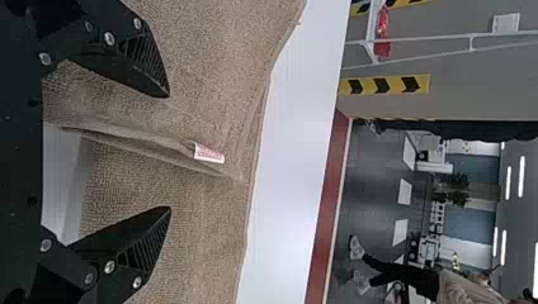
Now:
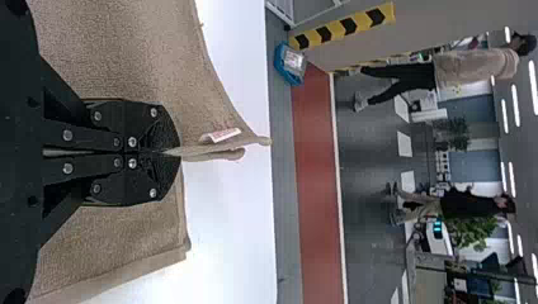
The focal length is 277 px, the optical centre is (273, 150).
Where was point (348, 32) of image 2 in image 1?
[379, 91]
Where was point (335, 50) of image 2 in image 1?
[360, 102]
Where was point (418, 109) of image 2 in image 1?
[424, 159]
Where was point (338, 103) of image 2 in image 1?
[352, 143]
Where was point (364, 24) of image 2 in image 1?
[397, 88]
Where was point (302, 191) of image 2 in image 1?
hidden
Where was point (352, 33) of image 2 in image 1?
[382, 93]
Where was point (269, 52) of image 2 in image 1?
hidden
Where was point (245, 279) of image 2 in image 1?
out of view
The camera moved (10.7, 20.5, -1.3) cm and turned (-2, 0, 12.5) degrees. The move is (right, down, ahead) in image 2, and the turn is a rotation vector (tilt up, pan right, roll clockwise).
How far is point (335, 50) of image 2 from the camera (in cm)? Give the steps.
In image 1: (360, 102)
Lens distortion: small
Corrected for the turn = (360, 102) rotated by (2, 0, -12.5) degrees = (347, 74)
Parallax in y = 74 - 50 = 24 px
Pixels from centre = 74 - 150 = -76 px
Depth = (focal length * move down - pixels from centre * move ahead) / parallax = (277 * 20.5 - (-76) * (-1.3)) / 24 = (5678.5 - 98.8) / 24 = 5579.7 / 24 = 232.5 cm
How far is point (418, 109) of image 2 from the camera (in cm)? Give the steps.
In image 1: (424, 159)
Lens distortion: small
Corrected for the turn = (424, 159) rotated by (2, 0, -12.5) degrees = (422, 116)
Parallax in y = 116 - 109 = 7 px, too small to triangulate
Depth by eye ≈ 832.4 cm
